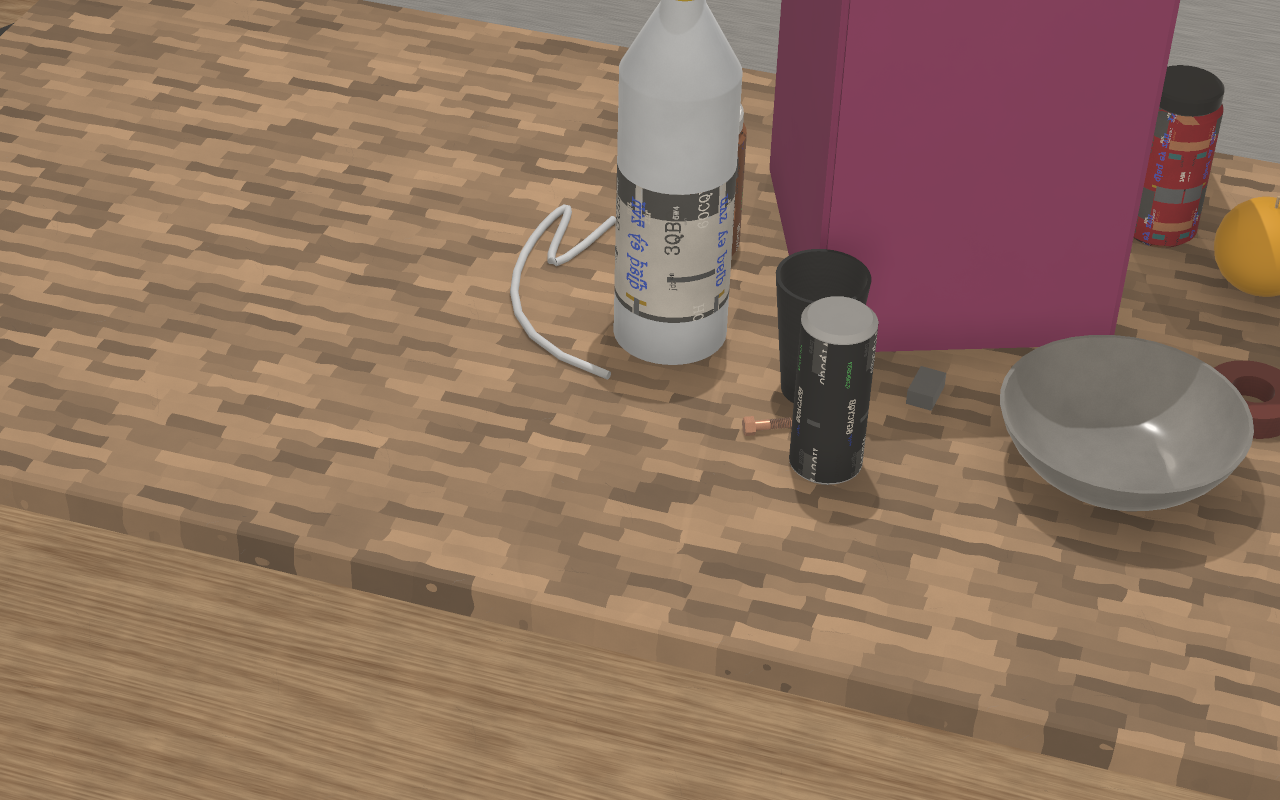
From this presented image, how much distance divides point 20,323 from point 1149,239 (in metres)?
0.904

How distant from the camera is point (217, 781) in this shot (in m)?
2.560

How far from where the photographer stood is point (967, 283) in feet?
5.536

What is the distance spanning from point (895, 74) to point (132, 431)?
60.6 centimetres

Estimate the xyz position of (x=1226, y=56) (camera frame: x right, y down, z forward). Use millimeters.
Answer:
(578, -338, 2203)

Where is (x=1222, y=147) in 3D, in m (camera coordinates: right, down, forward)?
(0.590, -0.256, 2.264)

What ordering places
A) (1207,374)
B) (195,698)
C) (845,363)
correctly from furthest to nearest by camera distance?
(195,698) > (1207,374) > (845,363)

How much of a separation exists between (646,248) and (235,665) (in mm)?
1248

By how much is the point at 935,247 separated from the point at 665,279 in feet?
0.665

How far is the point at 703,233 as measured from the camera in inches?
64.27

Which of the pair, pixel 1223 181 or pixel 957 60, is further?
pixel 1223 181

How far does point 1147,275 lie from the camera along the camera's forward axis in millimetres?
1810

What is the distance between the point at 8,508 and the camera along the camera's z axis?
114.69 inches

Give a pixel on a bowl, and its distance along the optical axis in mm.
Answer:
[1125,421], 1654 mm

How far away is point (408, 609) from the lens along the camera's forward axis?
2.785 meters

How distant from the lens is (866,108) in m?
1.583

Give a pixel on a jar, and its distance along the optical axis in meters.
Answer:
(1180, 157), 1.779 meters

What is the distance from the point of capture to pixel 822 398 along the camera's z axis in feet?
5.072

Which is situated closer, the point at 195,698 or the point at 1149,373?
the point at 1149,373
